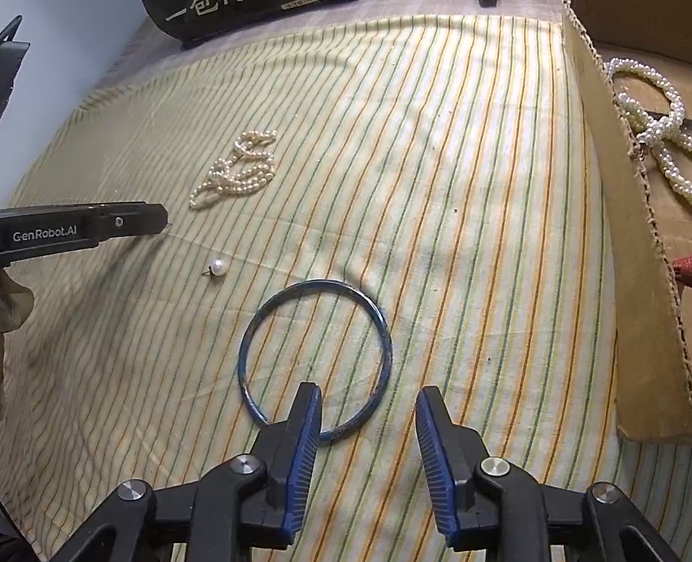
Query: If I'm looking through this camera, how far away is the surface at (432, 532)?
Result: 11.5 centimetres.
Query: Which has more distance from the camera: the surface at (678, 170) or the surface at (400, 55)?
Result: The surface at (400, 55).
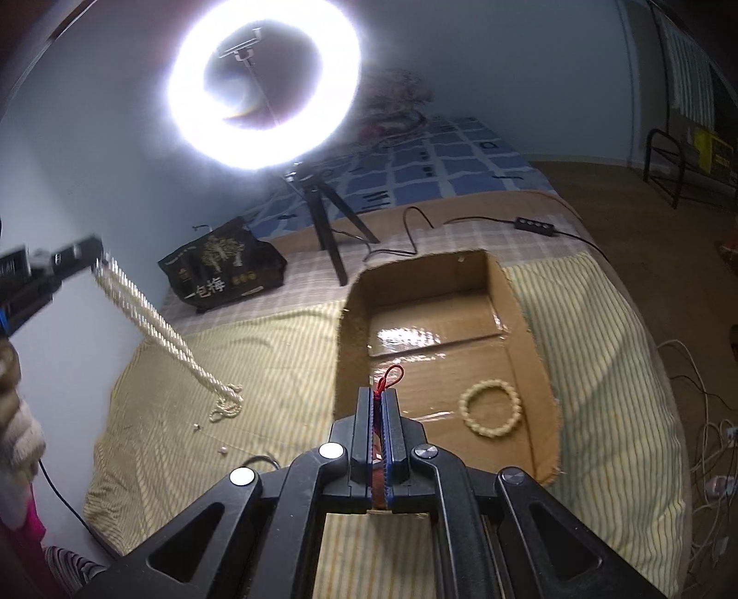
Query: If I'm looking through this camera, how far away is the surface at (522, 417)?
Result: 22.9 centimetres.
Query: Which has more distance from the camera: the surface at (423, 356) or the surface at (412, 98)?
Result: The surface at (412, 98).
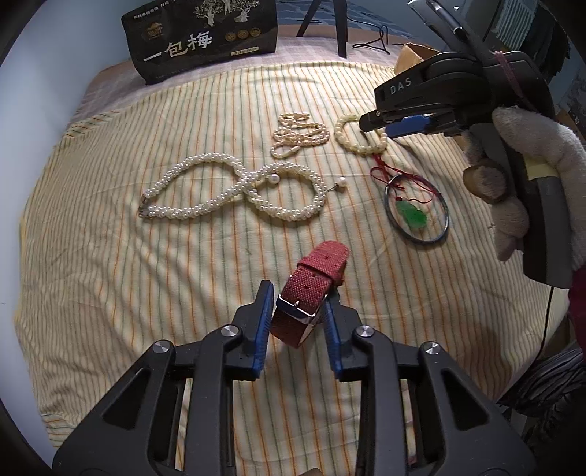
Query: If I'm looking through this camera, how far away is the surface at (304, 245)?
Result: 16.6 centimetres.
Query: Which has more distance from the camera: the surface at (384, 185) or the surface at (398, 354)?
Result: The surface at (384, 185).
